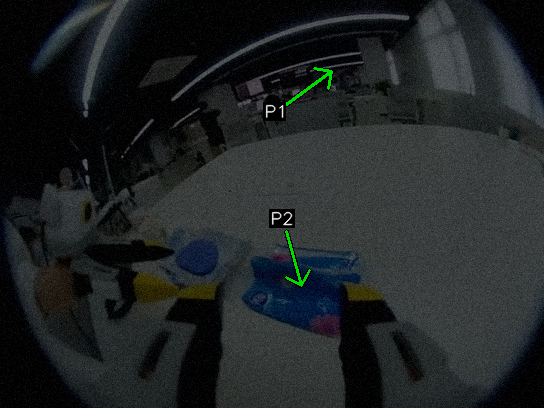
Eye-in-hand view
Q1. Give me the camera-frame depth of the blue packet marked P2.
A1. About 0.19 meters.

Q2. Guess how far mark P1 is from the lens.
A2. About 3.77 meters.

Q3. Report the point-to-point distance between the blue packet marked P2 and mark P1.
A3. About 5.47 meters.

